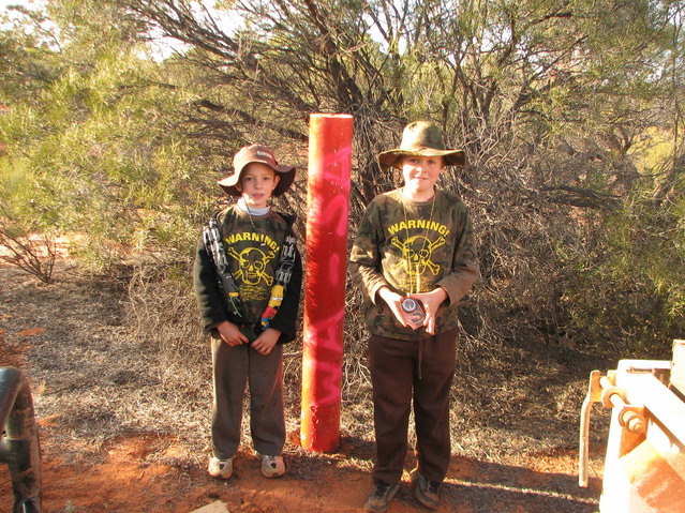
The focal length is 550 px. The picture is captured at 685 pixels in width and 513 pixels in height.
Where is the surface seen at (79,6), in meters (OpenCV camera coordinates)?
(-2.14, -2.03, 4.45)

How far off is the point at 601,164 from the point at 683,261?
3.20 feet

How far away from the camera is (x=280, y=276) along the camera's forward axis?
2926mm

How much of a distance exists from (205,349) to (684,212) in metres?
3.57

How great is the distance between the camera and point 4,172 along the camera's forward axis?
539 cm

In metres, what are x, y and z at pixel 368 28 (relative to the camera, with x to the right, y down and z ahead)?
(0.20, -1.81, 4.33)

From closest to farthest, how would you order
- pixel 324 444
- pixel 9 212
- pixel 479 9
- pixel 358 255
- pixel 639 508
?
pixel 639 508, pixel 358 255, pixel 324 444, pixel 479 9, pixel 9 212

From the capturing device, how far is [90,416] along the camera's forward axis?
3602mm

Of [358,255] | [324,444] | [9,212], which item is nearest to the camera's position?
[358,255]

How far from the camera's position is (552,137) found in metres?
4.00

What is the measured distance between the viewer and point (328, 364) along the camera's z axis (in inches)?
126

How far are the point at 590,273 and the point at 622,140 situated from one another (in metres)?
1.48

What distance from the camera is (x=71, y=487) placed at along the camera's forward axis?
2.90 metres

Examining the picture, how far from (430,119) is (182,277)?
224 cm

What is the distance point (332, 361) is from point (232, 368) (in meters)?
0.60

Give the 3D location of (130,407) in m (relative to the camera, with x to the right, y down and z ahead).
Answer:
(-1.45, 1.03, 3.74)

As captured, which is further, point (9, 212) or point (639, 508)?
point (9, 212)

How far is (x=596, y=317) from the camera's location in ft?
14.5

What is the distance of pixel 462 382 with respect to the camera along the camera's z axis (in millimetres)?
4164

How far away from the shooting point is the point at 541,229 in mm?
3811

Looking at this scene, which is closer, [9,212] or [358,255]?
[358,255]

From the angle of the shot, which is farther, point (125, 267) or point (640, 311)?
point (125, 267)

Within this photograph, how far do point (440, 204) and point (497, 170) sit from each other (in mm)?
1350
